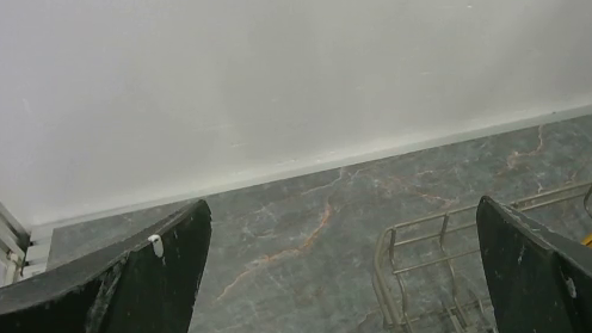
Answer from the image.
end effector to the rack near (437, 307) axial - 11.2 centimeters.
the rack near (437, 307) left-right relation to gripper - Right.
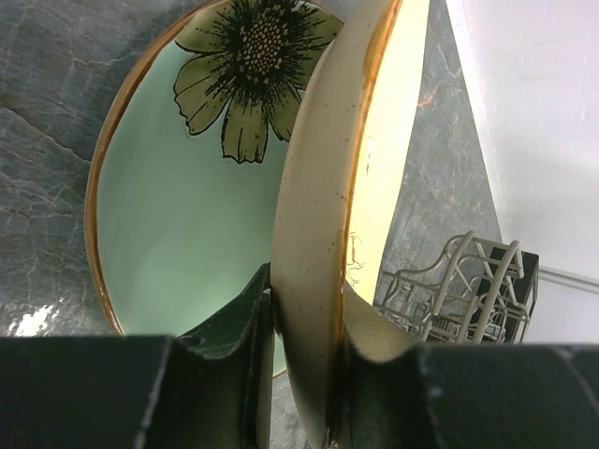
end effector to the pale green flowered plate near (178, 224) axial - 1.7 centimeters.
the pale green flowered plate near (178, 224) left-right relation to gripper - Left.
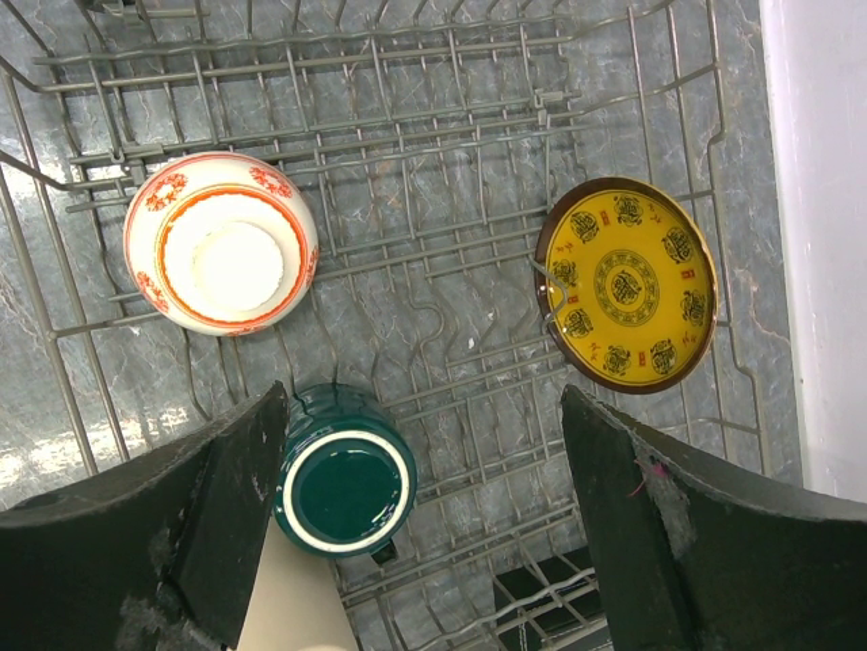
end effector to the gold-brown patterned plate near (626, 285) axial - 18.0 centimeters.
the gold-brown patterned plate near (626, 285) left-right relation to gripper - Right.
